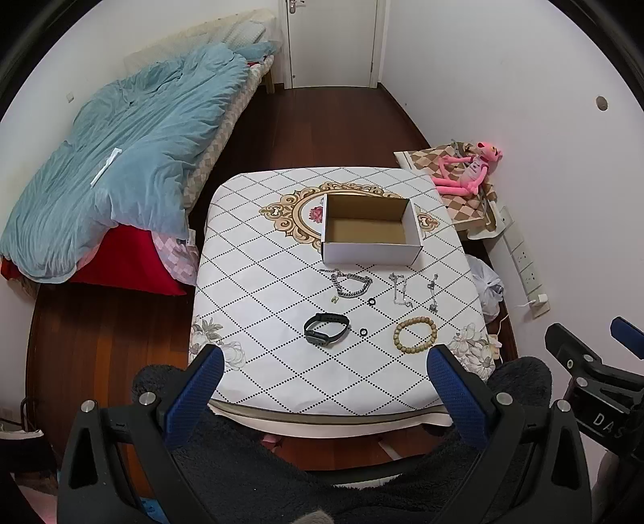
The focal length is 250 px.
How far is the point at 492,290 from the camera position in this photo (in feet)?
2.481

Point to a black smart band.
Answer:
(326, 329)

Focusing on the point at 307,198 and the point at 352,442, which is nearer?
the point at 307,198

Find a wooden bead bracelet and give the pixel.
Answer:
(415, 335)

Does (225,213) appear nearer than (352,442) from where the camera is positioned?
Yes

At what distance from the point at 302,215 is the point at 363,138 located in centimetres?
124.8

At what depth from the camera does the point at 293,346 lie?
15.95 inches

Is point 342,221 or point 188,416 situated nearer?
point 188,416

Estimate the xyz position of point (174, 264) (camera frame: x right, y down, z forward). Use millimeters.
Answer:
(-408, -25, 591)

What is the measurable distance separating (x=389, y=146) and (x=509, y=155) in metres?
0.894

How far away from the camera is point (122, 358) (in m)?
0.766

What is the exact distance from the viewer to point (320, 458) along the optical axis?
64.7cm

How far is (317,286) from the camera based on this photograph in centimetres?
45.9

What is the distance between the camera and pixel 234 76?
2.808 ft

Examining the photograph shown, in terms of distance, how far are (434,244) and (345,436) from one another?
42.7 centimetres

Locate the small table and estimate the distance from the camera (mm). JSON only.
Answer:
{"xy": [262, 262], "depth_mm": 483}

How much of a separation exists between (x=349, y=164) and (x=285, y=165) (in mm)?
371

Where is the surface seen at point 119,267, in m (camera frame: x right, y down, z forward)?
(-0.669, -0.021, 0.607)

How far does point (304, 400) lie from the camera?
361 mm

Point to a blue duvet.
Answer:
[121, 161]

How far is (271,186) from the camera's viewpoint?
59.1 cm

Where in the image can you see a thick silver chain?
(350, 282)
